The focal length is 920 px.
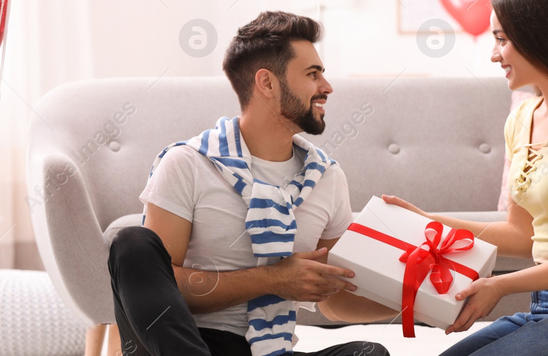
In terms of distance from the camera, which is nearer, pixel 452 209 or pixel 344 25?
pixel 452 209

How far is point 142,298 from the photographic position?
1.60m

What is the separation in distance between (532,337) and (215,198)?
64 centimetres

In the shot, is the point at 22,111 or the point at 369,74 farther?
the point at 369,74

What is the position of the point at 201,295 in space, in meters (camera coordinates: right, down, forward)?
(-0.13, 0.22, 1.71)

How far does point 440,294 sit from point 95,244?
36.6 inches

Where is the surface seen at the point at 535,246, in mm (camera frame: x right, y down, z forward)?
(494, 130, 1728)

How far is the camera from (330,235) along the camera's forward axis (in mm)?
1885

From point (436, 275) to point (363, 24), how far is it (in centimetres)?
358

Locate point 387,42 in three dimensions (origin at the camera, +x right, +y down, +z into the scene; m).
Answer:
(0.62, -0.75, 5.03)

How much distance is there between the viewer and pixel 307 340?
313cm

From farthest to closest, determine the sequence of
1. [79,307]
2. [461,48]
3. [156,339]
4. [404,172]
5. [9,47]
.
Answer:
[461,48], [9,47], [404,172], [79,307], [156,339]

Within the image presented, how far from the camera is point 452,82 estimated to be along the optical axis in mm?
2979

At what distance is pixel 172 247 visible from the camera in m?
1.73

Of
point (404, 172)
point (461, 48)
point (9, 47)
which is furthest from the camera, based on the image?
point (461, 48)

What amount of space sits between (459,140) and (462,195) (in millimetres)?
182

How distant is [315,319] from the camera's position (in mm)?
2350

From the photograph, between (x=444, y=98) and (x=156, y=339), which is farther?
(x=444, y=98)

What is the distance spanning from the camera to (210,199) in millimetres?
1745

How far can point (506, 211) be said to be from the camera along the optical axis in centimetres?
263

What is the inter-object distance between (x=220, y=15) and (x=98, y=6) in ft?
2.50

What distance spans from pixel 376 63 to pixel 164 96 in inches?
95.3

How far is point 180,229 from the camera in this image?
1734 millimetres
